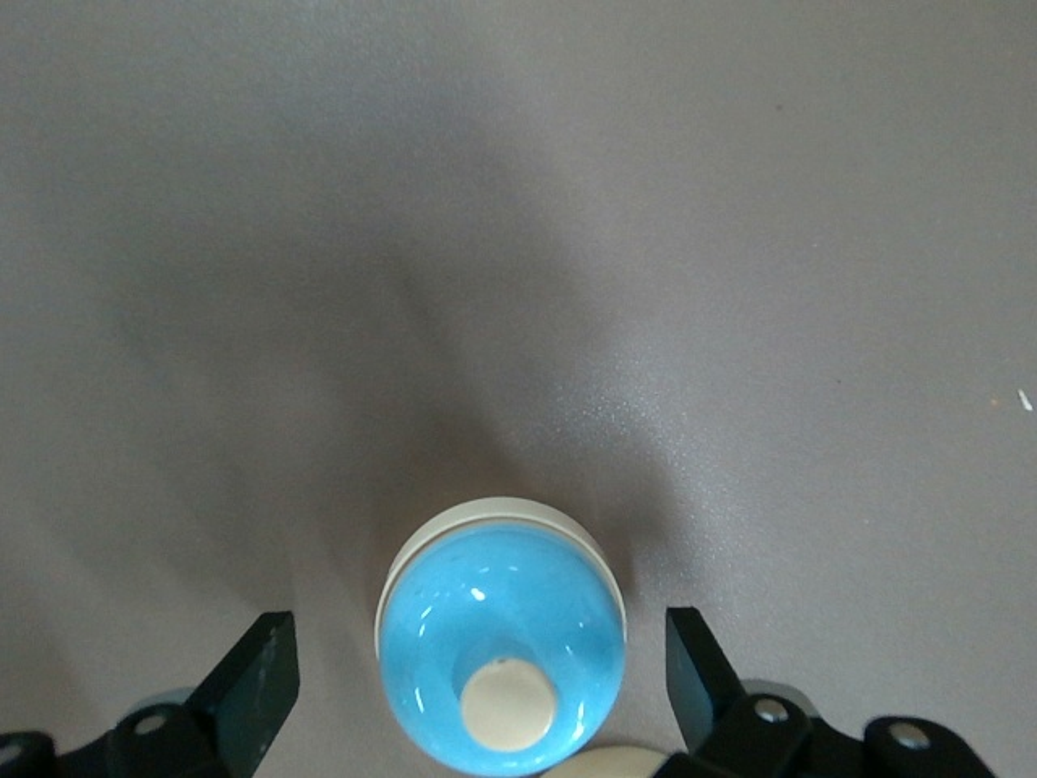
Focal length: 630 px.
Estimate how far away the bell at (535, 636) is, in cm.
14.1
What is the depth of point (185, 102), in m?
0.152
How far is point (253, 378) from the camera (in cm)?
15.9
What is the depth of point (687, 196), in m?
0.159
